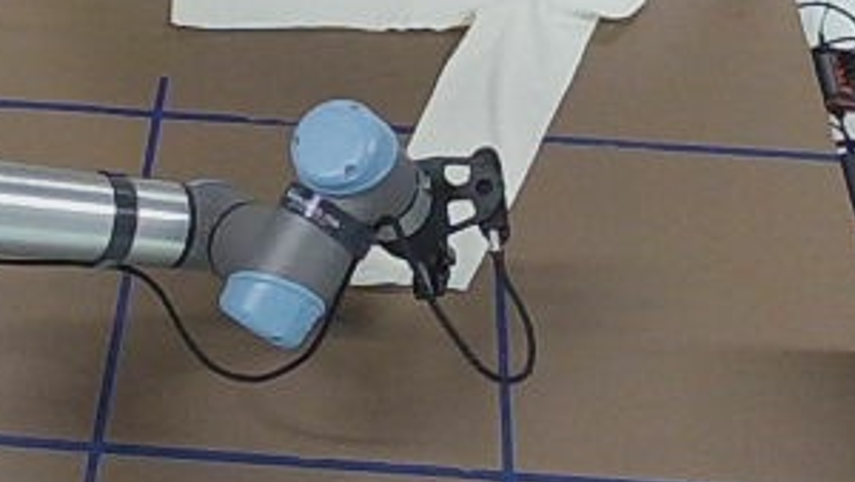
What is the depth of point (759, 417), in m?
1.042
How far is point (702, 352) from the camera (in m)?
1.083
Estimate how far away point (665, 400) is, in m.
1.054
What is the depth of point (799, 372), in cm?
106.8
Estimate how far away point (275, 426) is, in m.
1.034
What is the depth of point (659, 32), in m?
1.336
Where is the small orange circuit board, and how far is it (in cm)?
(839, 67), 138.1 cm
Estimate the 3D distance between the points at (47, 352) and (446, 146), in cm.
50.1
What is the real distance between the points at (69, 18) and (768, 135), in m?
0.864
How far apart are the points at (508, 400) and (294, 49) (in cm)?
50.4
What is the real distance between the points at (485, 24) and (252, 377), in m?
0.539
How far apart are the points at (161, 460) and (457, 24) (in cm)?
64.4
